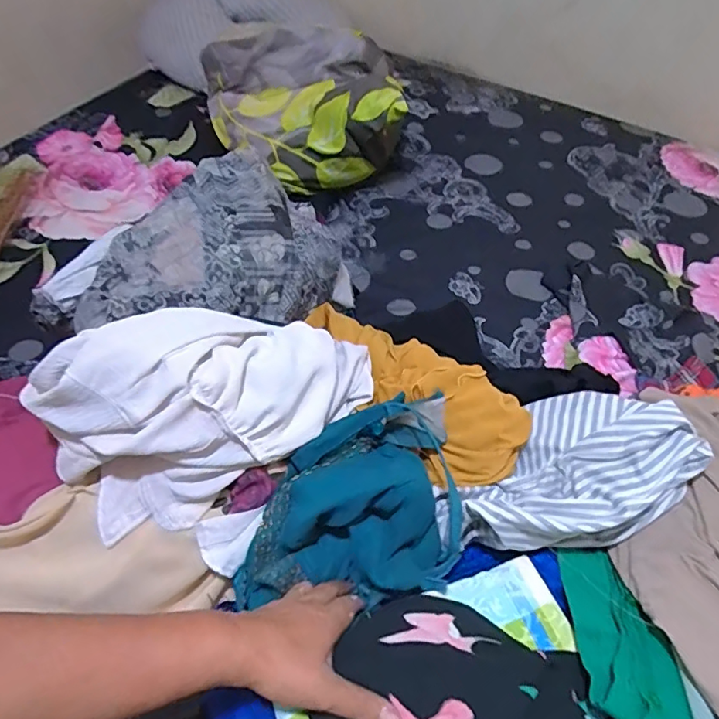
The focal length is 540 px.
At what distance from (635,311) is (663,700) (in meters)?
0.581

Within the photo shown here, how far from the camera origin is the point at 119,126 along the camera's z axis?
1.155 m

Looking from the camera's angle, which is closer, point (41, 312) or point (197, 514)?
point (197, 514)

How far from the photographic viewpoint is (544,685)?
40.2cm

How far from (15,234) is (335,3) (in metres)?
0.909

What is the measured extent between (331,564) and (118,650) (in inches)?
8.90

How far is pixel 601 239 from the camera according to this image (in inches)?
38.12

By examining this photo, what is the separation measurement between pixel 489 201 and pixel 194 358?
2.354 feet

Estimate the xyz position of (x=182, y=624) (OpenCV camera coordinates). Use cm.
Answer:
(-11.6, 17.4, 35.4)

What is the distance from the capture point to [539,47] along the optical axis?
1.297 m

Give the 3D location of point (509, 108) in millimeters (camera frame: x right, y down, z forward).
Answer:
(339, -569, 1221)

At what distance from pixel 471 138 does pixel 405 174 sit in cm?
19.8

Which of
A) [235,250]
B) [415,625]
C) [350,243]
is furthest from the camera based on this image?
[350,243]

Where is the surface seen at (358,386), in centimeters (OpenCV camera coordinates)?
(-0.1, 3.1, 61.4)

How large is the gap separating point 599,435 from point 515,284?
1.386 feet

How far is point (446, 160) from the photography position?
3.619ft

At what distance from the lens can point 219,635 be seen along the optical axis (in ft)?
1.181

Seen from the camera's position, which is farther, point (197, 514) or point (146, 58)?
point (146, 58)

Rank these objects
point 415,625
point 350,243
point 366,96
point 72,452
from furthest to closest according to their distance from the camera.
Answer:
point 350,243 > point 366,96 > point 72,452 > point 415,625

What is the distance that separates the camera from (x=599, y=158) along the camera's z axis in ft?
3.607

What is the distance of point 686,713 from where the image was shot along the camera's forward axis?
405mm

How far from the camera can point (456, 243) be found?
965 mm
